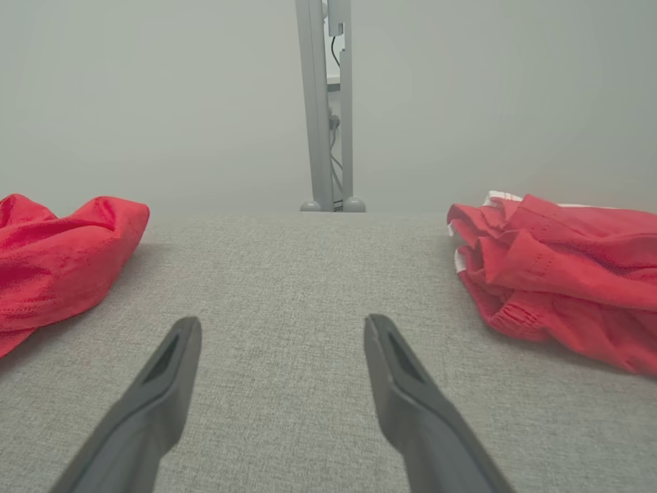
For pixel 220,326 versus pixel 480,94, the deeper object is pixel 480,94.
In terms of distance to the camera, between pixel 100,477 and pixel 15,491 the larger belongs to pixel 15,491.
The camera sees pixel 21,260 at a depth of 22.2 centimetres.
Going straight from pixel 15,491 to pixel 293,432 covers 12.9 centimetres.
The depth of pixel 343,463 is 16.4 centimetres.
A straight line from pixel 480,94 to pixel 100,477 would be 66.7 centimetres long.
The picture puts pixel 293,432 at a depth of 17.7 centimetres.
Between pixel 343,463 and pixel 220,326, the distance is 11.5 centimetres.
